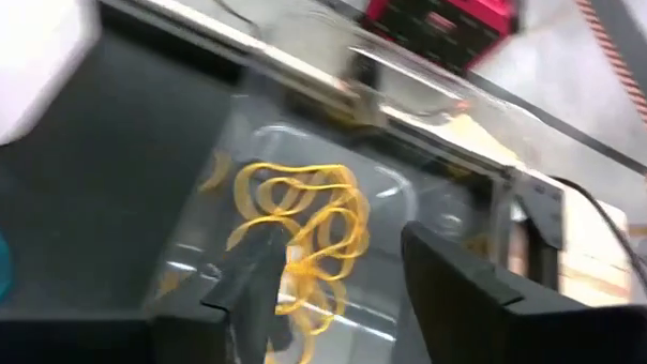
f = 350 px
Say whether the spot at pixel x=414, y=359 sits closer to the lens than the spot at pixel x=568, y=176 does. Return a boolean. True
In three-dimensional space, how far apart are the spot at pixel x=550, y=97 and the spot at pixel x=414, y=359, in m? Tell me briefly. Best guess: 1.94 m.
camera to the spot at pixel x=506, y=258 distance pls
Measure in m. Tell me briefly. It's roughly 0.29 m from the lens.
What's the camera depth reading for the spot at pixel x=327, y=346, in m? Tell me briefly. 0.23 m.
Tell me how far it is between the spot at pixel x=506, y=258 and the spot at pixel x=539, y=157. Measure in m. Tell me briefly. That's roughly 1.57 m.
